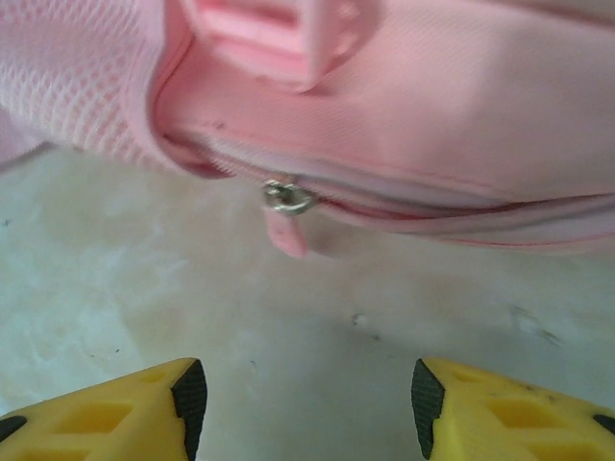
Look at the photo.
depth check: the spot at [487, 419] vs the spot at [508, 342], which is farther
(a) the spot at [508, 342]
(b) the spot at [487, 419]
a
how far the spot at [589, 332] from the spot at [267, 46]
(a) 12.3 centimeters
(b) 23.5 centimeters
a
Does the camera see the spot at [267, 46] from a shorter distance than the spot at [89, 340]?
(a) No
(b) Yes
b
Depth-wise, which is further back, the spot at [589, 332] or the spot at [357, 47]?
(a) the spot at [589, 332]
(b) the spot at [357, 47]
a
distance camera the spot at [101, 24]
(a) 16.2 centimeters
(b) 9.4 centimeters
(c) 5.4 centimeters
b
